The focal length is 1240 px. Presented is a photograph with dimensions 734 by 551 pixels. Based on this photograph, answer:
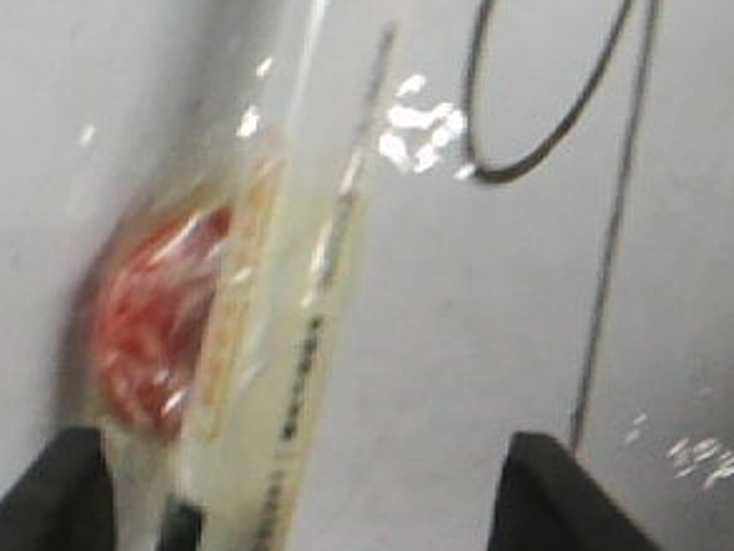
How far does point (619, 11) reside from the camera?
19.9 cm

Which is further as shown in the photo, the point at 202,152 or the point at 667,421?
the point at 667,421

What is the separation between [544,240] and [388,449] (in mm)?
42

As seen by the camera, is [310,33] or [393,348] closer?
[310,33]

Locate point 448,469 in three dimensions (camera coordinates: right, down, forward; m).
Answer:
(0.013, 0.031, 0.205)

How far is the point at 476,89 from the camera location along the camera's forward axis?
186 millimetres

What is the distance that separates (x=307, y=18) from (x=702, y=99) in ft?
0.34

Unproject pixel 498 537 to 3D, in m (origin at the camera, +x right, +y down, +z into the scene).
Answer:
(0.011, 0.023, 0.112)

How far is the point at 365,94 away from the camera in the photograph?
14.0 cm

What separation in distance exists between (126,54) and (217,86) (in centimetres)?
1.4

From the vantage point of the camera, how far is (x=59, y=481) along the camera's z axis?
0.325 feet

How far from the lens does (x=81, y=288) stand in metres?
0.15

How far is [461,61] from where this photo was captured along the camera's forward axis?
183 mm

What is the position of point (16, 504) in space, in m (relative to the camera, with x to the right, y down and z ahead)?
(-0.027, 0.017, 0.095)

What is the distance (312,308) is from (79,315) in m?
0.03

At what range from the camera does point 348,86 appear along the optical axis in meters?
0.14

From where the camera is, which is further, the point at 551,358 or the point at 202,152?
the point at 551,358

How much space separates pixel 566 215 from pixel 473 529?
0.06 metres

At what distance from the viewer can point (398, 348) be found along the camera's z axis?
191 mm

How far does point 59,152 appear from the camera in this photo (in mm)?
147

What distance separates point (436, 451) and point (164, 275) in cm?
6.9

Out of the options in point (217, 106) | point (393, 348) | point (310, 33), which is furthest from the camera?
point (393, 348)

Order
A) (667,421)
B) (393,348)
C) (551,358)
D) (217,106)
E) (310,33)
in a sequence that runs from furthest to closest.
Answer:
(667,421) → (551,358) → (393,348) → (217,106) → (310,33)
